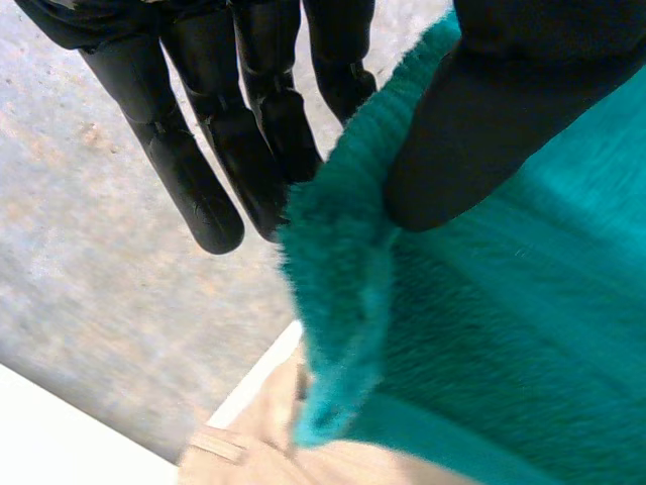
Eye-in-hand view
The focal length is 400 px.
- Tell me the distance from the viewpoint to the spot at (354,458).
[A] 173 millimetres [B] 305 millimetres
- [B] 305 millimetres
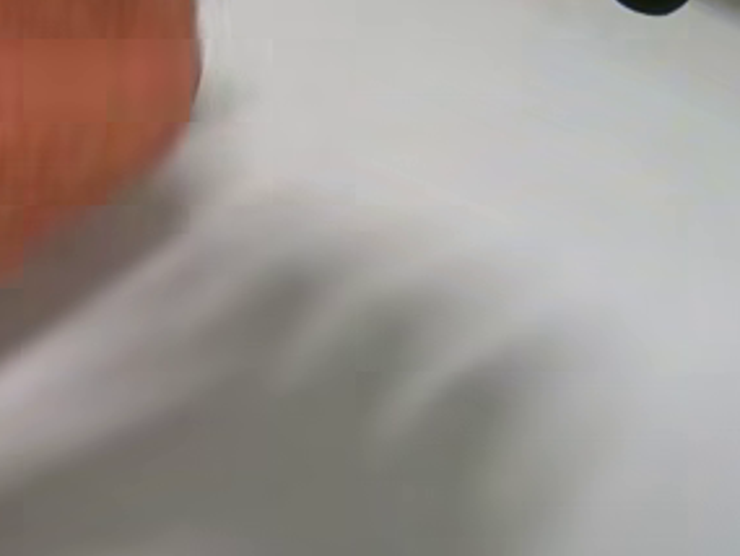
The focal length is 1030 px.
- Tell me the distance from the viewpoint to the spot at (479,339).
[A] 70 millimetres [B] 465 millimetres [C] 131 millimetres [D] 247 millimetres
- [D] 247 millimetres
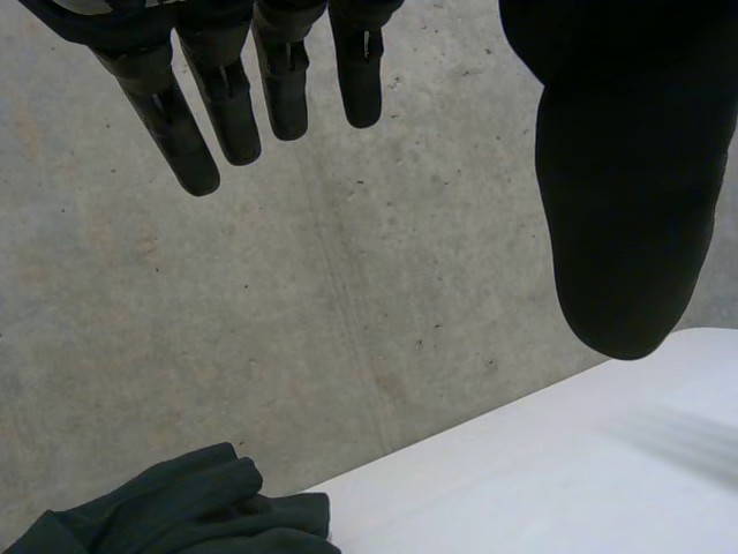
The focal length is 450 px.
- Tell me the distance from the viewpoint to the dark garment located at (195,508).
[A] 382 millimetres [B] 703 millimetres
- [A] 382 millimetres
